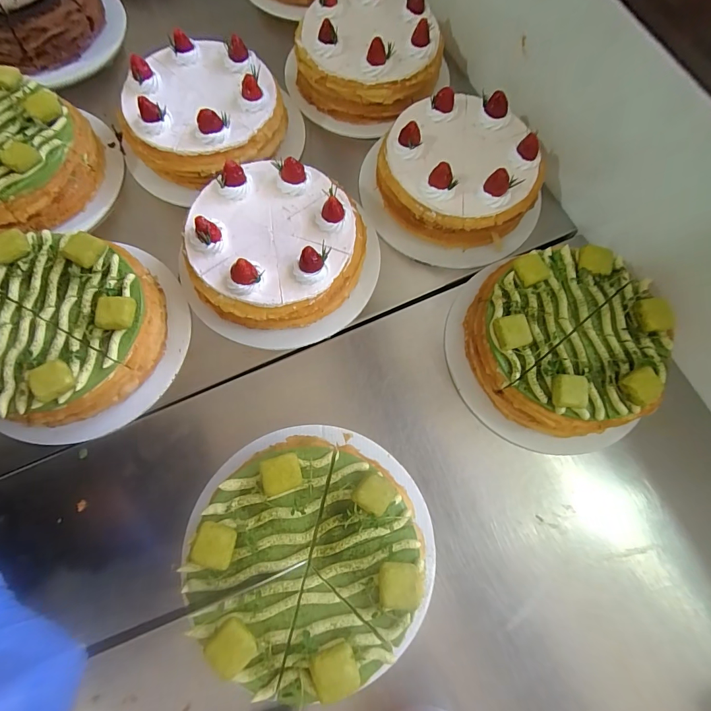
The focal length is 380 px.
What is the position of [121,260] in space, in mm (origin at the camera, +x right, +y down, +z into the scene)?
(-219, -88, 359)

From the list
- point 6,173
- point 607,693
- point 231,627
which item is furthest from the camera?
point 6,173

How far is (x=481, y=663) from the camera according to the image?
1.057 ft

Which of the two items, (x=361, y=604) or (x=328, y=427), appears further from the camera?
(x=328, y=427)

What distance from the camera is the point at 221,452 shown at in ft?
1.193

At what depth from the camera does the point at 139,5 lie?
0.595 m

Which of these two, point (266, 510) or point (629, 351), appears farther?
point (629, 351)

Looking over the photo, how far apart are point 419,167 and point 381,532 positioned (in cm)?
35.7

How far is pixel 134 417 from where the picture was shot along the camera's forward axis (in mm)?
369

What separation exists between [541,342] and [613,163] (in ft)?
0.748

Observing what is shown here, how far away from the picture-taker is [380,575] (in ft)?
0.909

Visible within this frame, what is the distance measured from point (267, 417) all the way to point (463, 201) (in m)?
0.297

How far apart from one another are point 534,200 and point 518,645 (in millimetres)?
425

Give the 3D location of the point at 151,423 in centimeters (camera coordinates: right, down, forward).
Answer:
(-19.5, 6.5, 36.8)

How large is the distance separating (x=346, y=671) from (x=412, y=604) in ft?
0.196

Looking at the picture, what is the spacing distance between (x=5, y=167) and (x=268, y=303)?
29.0cm

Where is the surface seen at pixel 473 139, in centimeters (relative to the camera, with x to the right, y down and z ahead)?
(12.9, -23.7, 42.1)

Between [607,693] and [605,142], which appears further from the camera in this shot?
[605,142]

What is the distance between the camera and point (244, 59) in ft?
1.401

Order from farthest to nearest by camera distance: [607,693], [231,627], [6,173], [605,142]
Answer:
1. [605,142]
2. [6,173]
3. [607,693]
4. [231,627]

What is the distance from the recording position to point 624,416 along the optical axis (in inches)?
13.10

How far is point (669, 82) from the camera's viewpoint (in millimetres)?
341

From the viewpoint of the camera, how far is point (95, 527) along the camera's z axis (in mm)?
340
